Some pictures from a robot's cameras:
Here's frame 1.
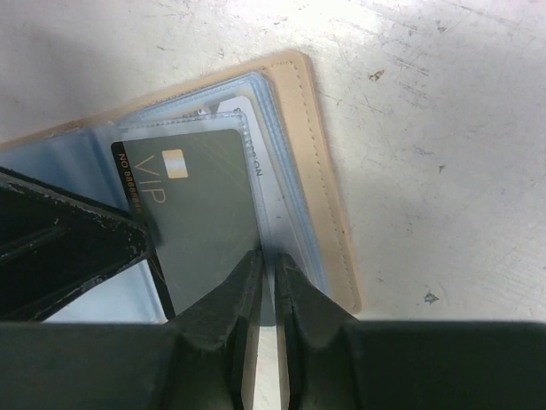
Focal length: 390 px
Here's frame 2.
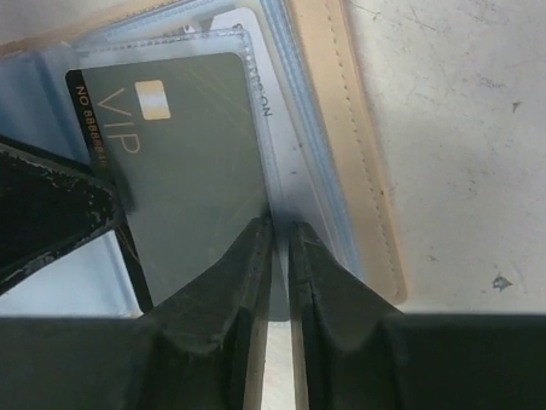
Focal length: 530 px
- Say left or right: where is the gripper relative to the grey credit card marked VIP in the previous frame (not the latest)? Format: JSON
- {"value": "right"}
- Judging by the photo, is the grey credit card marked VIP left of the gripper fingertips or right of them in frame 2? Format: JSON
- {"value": "left"}
